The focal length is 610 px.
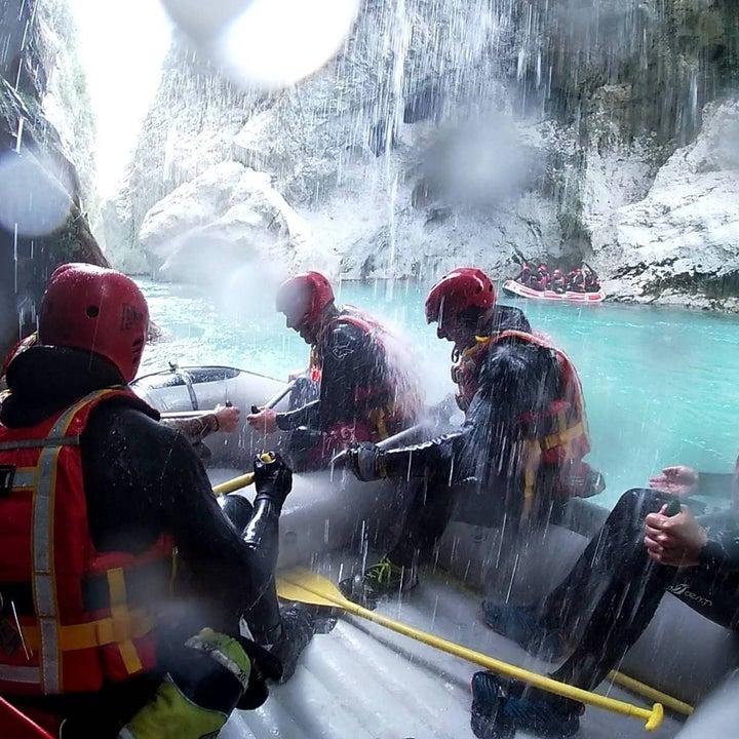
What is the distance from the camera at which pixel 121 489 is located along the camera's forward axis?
3.90 ft

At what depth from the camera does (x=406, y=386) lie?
335 cm

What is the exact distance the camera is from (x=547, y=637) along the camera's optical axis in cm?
232

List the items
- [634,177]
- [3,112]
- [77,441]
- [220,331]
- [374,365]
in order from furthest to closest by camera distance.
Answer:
1. [634,177]
2. [220,331]
3. [3,112]
4. [374,365]
5. [77,441]

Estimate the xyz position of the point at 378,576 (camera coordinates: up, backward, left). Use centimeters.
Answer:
(-96, -285, -4)

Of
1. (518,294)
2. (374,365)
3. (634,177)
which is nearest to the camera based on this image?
(374,365)

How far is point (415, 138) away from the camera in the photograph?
88.3 ft

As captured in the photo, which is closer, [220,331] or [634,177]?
[220,331]

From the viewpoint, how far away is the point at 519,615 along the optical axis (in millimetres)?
2488

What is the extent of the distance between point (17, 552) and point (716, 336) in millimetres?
16331

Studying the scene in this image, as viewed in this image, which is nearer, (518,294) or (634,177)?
(518,294)

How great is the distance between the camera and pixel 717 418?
362 inches

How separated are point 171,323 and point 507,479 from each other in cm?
1428

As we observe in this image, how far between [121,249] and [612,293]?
22.5 metres

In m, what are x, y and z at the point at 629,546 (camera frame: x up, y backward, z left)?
(-0.57, -1.97, -0.84)

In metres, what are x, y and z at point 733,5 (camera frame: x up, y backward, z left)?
(12.39, -20.84, -12.39)

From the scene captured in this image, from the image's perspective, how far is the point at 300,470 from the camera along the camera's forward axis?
3.26 m

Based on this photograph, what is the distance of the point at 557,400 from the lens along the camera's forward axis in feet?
8.07

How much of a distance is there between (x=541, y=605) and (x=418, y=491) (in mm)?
715

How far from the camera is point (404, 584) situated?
9.39 ft

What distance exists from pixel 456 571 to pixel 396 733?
98 cm

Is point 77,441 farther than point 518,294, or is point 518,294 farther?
point 518,294

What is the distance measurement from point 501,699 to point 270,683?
0.84 metres
